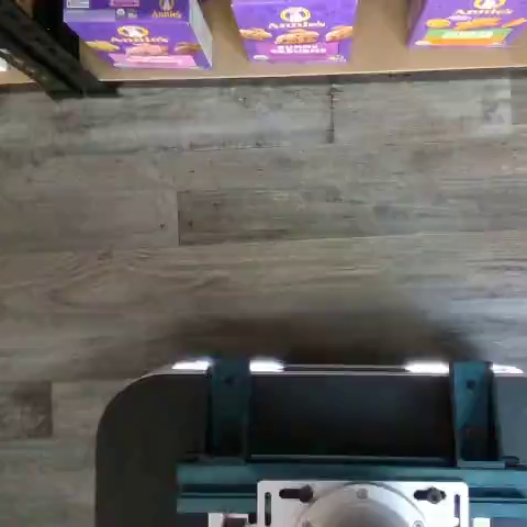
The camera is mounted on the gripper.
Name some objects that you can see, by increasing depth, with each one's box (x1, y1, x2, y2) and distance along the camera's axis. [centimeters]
- purple snack box: [65, 0, 212, 69], 76.5 cm
- purple snack box: [232, 0, 357, 63], 79.8 cm

